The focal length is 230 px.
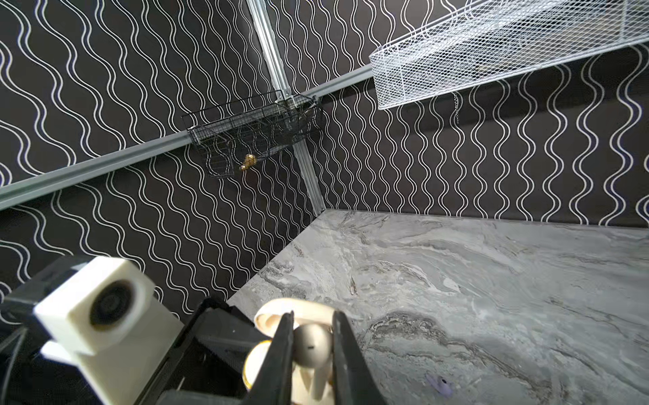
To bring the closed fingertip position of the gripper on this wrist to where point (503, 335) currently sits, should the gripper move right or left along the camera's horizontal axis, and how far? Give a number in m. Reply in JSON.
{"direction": "right", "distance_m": 0.274}

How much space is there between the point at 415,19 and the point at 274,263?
673mm

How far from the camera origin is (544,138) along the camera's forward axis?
0.457 meters

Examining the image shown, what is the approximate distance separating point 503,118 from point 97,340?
26.42 inches

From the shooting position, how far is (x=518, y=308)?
0.349m

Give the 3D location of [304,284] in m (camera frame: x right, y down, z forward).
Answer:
(-0.022, 0.199, 0.549)

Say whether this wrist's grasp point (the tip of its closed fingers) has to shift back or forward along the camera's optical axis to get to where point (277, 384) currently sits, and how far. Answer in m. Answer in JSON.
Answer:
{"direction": "back", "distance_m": 0.036}

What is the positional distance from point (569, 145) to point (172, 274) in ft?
2.929

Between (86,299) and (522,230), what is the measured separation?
0.663m

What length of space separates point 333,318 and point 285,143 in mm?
700

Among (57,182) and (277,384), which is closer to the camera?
(277,384)

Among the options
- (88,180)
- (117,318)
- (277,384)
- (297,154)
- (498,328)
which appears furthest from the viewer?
(297,154)

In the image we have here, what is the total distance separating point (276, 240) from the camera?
79.3 centimetres

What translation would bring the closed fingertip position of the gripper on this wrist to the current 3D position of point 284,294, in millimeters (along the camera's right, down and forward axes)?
(-68, 169, 445)

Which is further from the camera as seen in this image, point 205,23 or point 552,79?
point 205,23

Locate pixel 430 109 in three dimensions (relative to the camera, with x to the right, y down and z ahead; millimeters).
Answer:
(293, -204, 564)

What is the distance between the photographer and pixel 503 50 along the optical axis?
1.136ft

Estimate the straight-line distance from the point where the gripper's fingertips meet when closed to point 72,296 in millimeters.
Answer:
104

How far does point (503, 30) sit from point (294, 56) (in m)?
0.545

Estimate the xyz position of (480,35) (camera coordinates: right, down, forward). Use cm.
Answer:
(30.2, -27.1, 40.5)

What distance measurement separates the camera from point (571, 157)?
44.6cm

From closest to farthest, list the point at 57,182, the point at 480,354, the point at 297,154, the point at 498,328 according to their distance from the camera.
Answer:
1. the point at 480,354
2. the point at 498,328
3. the point at 57,182
4. the point at 297,154

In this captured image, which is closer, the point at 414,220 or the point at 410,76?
the point at 410,76

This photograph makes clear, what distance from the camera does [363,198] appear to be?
0.803 metres

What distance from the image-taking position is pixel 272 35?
74.6 centimetres

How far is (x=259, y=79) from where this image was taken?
738 mm

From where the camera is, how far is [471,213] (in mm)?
599
